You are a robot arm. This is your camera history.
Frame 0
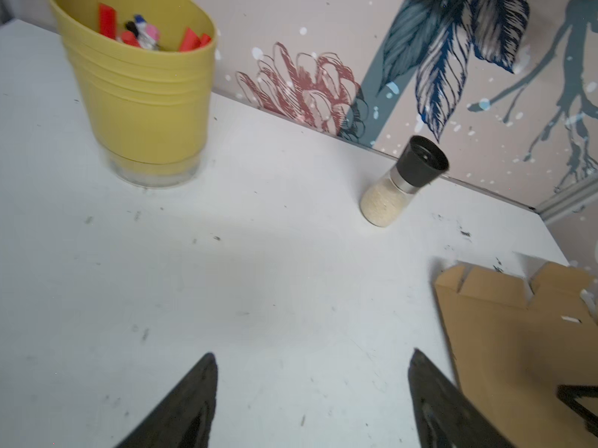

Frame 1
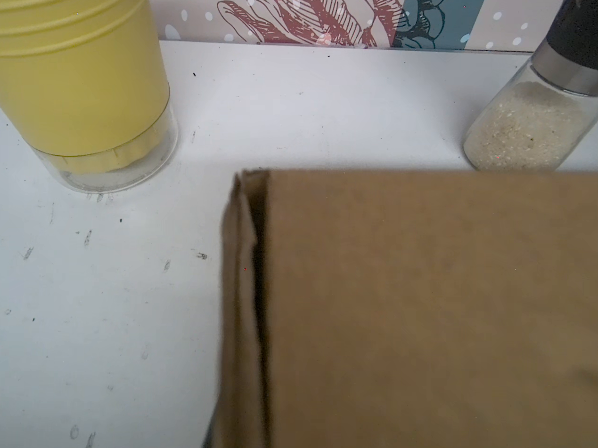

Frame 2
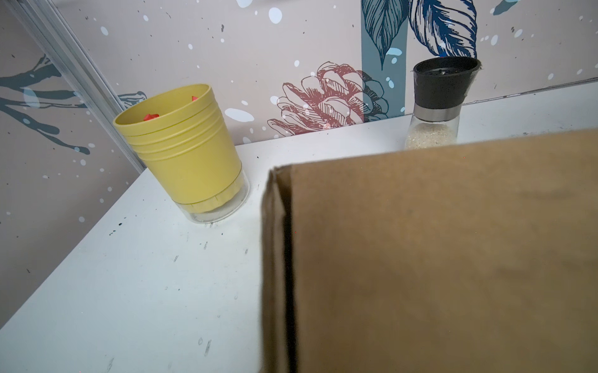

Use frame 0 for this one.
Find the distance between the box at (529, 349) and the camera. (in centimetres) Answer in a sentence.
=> The camera is 38.1 centimetres from the box at (529, 349).
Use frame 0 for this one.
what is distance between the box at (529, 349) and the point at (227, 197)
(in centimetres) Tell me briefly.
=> Looks like 50.7 centimetres.
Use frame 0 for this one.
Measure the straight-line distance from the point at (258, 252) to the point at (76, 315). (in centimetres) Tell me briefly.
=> ~16.6 centimetres
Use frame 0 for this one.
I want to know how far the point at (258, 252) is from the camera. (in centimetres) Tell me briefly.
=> About 30.8 centimetres.
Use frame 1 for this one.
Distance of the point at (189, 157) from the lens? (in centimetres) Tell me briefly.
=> 25.6 centimetres.
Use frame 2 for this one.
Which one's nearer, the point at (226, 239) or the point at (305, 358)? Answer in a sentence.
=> Pretty sure it's the point at (305, 358).
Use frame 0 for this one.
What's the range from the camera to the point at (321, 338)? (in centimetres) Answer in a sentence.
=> That's 28.0 centimetres.
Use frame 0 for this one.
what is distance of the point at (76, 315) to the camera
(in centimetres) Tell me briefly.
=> Depth: 22.1 centimetres.
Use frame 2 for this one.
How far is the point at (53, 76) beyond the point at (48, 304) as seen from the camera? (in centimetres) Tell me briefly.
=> 11.8 centimetres farther.
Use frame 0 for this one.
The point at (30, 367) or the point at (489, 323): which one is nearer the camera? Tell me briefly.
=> the point at (30, 367)
